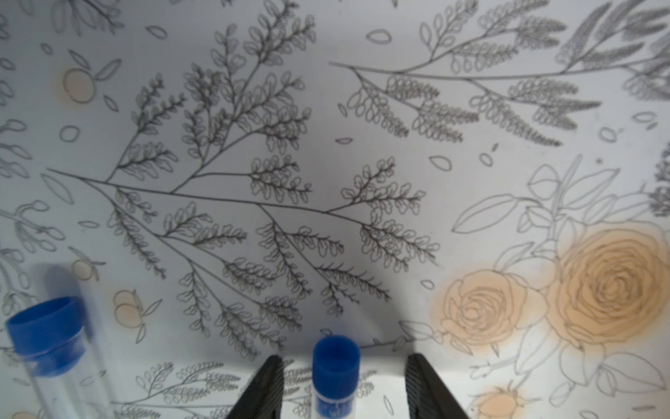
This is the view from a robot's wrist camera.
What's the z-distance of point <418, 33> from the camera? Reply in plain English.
Around 0.074 meters.
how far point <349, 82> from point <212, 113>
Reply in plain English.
0.041 meters or so.
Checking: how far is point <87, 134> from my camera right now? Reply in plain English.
0.084 meters from the camera.
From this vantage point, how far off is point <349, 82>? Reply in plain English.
0.078 meters from the camera.
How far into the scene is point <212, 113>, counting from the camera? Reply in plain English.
Its depth is about 0.081 meters.
